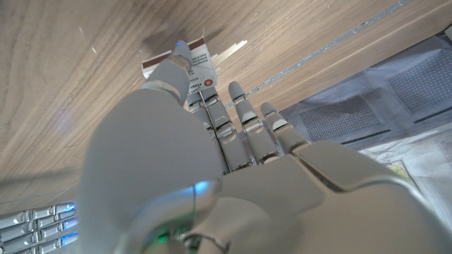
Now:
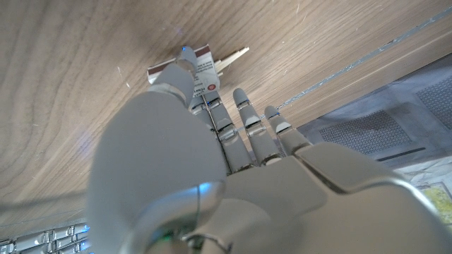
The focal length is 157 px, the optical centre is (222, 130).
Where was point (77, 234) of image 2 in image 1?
[59, 214]
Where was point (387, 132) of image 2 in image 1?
[360, 115]
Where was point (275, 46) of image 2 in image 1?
[248, 19]
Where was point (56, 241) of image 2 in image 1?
[37, 220]
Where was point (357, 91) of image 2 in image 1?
[335, 75]
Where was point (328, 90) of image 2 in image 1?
[307, 72]
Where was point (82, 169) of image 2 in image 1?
[57, 146]
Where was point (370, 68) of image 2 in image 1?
[345, 51]
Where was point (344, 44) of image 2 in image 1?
[318, 22]
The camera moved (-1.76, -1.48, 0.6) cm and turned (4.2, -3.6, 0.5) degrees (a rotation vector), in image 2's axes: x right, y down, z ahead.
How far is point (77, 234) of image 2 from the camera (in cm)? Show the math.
In image 1: (59, 214)
Lens distortion: small, but non-square pixels can throw off triangulation
Depth by eye ≈ 32.9 cm
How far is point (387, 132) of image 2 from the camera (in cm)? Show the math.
In image 1: (360, 115)
Lens distortion: small
Without the rotation = (360, 115) rotated by (-4.2, 3.6, -0.5) degrees = (378, 125)
Parallax in x = 378 - 387 = -9 px, too small to triangulate
Depth by eye ≈ 40.8 cm
